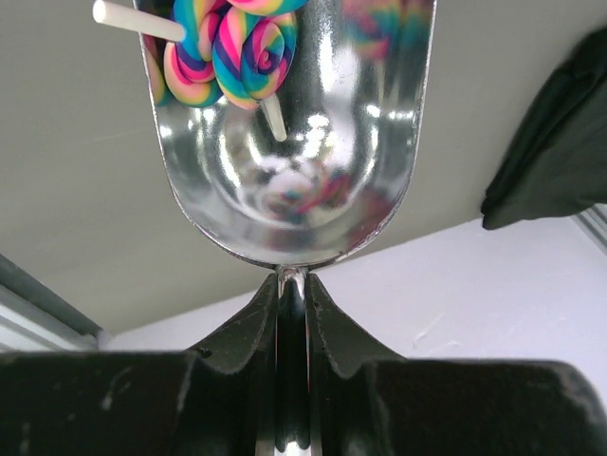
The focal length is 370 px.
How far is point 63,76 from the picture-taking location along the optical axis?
193 mm

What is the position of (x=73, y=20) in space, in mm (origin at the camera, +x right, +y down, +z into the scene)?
(-109, -100, 175)

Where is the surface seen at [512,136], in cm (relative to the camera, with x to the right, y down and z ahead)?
(21.5, -9.8, 37.9)

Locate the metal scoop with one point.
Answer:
(294,190)

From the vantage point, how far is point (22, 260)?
291 millimetres

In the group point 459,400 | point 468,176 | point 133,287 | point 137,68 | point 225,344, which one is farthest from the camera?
point 468,176

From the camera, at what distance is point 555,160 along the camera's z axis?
36.5 cm

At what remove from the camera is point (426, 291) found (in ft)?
1.630

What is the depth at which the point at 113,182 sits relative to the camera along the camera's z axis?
259 mm

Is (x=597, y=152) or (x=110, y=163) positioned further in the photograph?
(x=597, y=152)

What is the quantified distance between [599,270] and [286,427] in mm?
596

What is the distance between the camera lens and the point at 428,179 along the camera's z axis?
1.282 feet

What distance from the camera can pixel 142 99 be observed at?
0.217m

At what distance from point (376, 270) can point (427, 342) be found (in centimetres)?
11.2

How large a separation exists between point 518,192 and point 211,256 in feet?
1.098

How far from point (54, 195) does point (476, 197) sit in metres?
0.440

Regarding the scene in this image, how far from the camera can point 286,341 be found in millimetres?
100

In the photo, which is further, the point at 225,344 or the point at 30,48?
the point at 30,48
